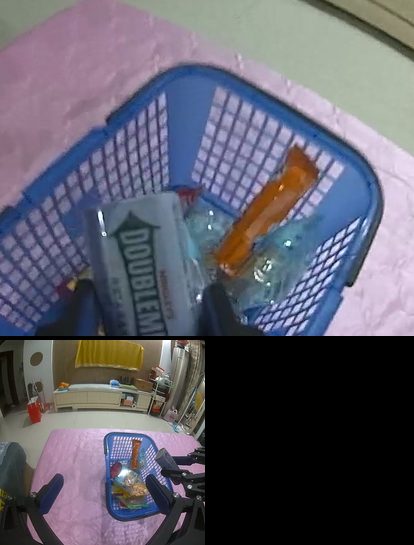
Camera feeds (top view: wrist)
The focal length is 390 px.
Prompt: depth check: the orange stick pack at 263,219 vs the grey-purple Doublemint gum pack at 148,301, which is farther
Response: orange stick pack

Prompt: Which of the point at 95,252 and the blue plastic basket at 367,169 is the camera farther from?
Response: blue plastic basket at 367,169

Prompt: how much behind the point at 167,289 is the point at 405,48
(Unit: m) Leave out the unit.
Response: 1.302

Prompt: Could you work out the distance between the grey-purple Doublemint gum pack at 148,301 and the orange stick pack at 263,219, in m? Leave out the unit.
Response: 0.184

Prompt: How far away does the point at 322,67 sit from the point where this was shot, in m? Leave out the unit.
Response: 1.216

